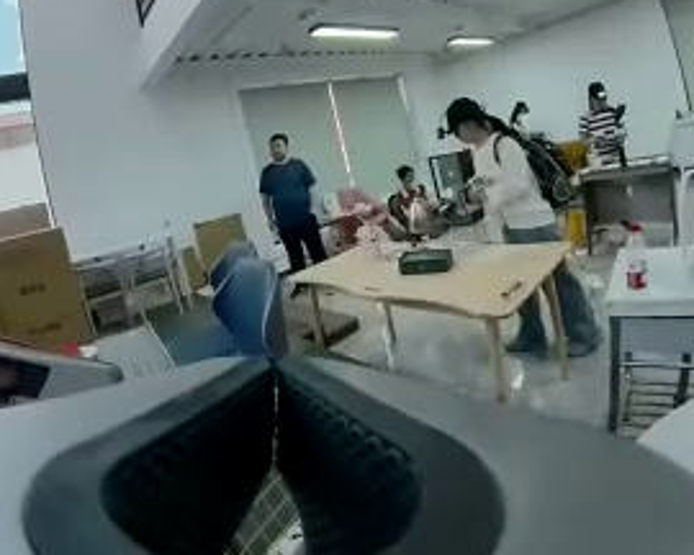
The range from the camera to the wooden desk @ (x=458, y=278) is 180 cm.
Measured from the camera, the point at (x=535, y=237) is 222 cm away.
Straight-line distance, the point at (x=433, y=268) to the wooden desk @ (x=458, y=278): 18 cm.
The distance between the camera and the point at (x=517, y=191) comes out to 212 cm.
The point at (x=625, y=330) is at a depth of 116 cm.
The real-world distance between the point at (x=625, y=330) and the point at (x=546, y=204) is approximately 119 cm.
